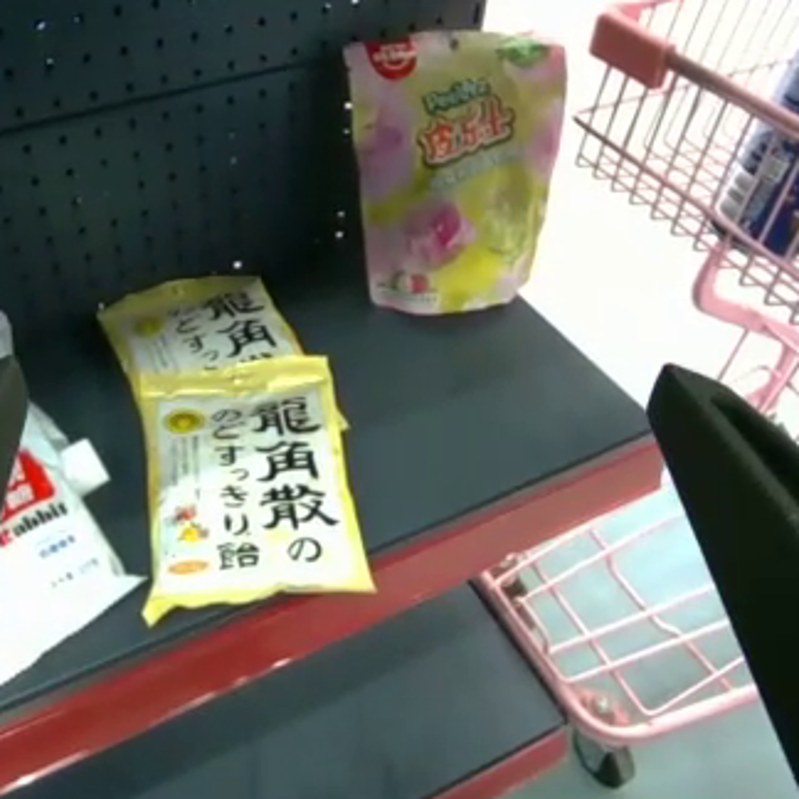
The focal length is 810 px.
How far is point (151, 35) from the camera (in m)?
0.524
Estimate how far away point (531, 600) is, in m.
1.025
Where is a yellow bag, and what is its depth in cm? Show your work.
Location: (247, 482)
Opposite edges: (152, 498), (344, 470)
Size in pixels = sqrt((344 - 152)^2 + (498 - 470)^2) = 194 px
Real size ≈ 12.0 cm
Depth = focal length * real size / size in pixels = 810 * 12.0 / 194 = 50.1 cm
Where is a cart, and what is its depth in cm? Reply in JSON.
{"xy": [605, 598], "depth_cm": 104.6}
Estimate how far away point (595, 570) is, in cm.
107.4
